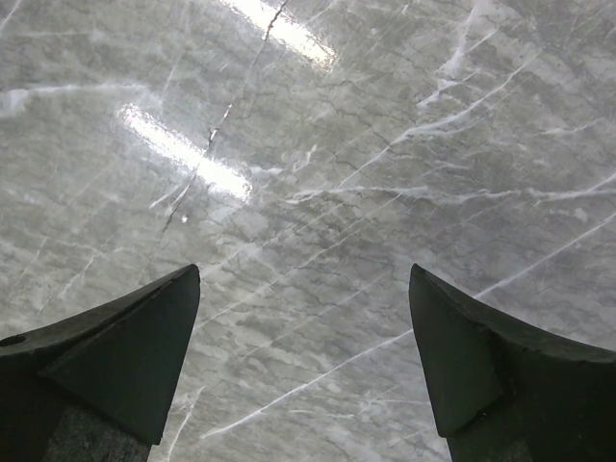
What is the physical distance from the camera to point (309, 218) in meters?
0.23

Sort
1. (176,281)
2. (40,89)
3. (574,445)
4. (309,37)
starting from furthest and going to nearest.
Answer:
1. (40,89)
2. (309,37)
3. (176,281)
4. (574,445)

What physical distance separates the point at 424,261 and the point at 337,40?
133 millimetres

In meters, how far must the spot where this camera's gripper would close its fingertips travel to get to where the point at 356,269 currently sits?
0.09

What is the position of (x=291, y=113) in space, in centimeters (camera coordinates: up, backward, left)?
(6.4, -21.0, 1.4)

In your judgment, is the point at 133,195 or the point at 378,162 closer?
the point at 378,162

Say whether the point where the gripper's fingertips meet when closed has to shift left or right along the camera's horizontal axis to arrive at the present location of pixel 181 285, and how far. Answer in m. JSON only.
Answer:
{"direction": "left", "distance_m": 0.041}

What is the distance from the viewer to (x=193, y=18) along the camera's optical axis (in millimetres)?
200

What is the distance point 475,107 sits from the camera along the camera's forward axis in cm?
19.9

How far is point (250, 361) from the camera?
26.2 centimetres

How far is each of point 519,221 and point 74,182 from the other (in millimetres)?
270

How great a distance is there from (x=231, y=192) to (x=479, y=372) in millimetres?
176

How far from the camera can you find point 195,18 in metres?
0.20

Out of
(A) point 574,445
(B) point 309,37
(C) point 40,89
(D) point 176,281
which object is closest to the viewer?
(A) point 574,445

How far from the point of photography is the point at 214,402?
0.28 m

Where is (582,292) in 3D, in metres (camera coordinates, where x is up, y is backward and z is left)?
(-0.037, -0.222, -0.159)

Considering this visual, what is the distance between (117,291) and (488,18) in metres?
0.28

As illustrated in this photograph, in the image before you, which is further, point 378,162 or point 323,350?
point 323,350

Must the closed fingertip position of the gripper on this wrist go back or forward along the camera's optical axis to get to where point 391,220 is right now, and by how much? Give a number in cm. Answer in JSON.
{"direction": "forward", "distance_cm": 7.3}

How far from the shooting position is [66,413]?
0.07m

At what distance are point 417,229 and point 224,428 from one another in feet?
0.68

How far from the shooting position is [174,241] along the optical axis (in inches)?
9.47

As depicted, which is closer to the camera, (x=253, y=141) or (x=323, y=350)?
(x=253, y=141)

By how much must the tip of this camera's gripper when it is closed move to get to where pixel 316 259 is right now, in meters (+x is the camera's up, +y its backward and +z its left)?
(0.000, -0.085, -0.006)

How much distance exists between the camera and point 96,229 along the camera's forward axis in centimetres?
24.4

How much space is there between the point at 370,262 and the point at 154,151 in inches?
5.73

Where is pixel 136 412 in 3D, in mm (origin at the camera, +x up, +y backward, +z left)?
(-48, -99, 47)
